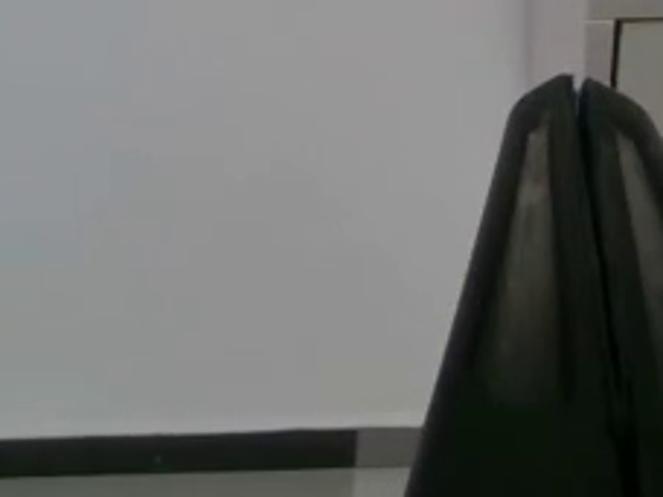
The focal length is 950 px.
Query: Is the spot at 606,30 less than 60 centimeters out from the lens? (Y/N)
Result: Y
Query: Can you measure the spot at 606,30 to the spot at 359,146?
Result: 44.3 centimeters
Query: From the camera's point of view, is the spot at 27,332 more than 200 centimeters away? (Y/N)
Result: N
Query: For this photo, is the spot at 7,65 or the spot at 74,242 closer to the camera?
Result: The spot at 7,65
Query: Which of the spot at 487,132 and the spot at 33,222 is at the front, depth-wise?
Result: The spot at 487,132
